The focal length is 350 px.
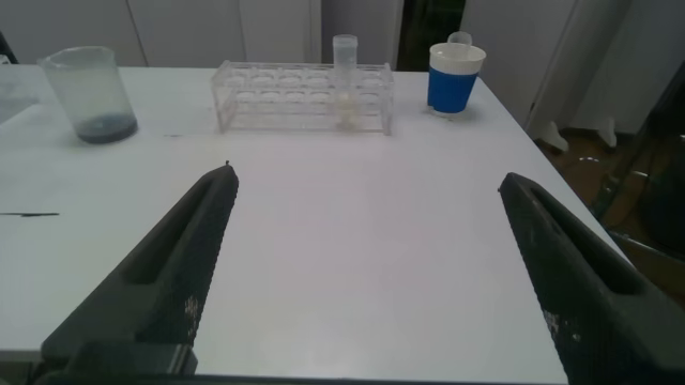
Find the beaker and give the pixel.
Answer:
(92, 96)

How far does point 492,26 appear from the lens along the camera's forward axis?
1400mm

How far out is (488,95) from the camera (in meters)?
0.588

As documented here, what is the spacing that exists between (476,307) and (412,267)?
6.0cm

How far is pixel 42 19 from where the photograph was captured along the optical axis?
1.190 meters

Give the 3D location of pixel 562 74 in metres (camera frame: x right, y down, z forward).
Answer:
(0.978, -0.537, 1.512)

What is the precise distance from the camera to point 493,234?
1.114 ft

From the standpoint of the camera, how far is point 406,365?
0.244 metres

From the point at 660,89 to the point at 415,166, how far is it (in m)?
1.967

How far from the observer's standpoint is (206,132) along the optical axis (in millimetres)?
482

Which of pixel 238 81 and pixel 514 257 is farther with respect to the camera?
pixel 238 81

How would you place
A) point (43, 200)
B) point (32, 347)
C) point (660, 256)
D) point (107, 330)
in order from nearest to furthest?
point (107, 330), point (32, 347), point (43, 200), point (660, 256)

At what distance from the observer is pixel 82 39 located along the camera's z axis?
1.264 metres

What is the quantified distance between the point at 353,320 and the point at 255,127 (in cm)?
32.2

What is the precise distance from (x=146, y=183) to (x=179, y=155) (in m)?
0.059

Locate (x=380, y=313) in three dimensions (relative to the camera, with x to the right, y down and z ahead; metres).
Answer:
(0.032, 0.093, 0.274)

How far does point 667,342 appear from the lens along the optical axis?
64mm

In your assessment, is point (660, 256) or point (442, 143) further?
point (660, 256)
